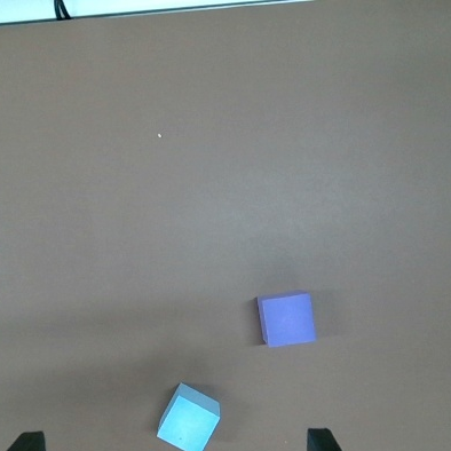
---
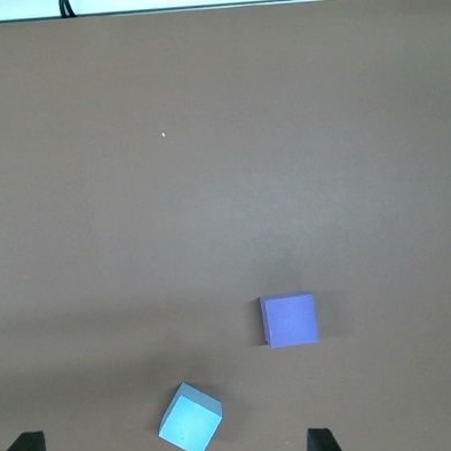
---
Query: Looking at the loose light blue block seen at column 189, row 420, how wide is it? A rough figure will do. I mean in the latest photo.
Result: 7 cm
